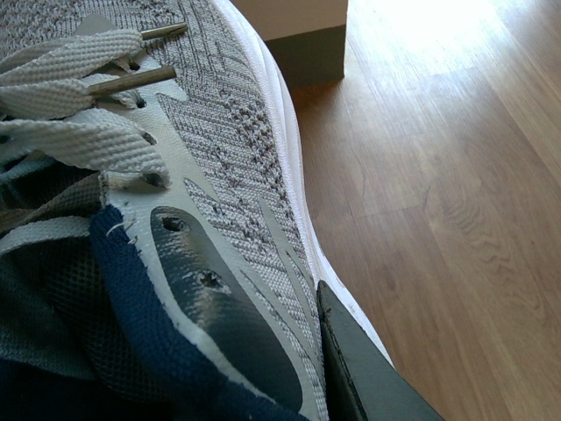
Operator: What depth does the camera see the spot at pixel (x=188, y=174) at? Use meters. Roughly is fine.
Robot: The depth is 0.08 m.
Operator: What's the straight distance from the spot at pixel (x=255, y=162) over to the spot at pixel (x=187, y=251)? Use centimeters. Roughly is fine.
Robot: Around 4 cm, point to point.
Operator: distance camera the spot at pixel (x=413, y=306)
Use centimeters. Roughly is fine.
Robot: Estimated at 49 cm.
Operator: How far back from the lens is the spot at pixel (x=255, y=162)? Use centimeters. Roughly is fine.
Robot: Around 10 cm.
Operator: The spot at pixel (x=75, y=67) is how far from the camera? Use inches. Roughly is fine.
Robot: Its depth is about 3 in.
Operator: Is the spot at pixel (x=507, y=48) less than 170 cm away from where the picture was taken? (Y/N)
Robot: Y.
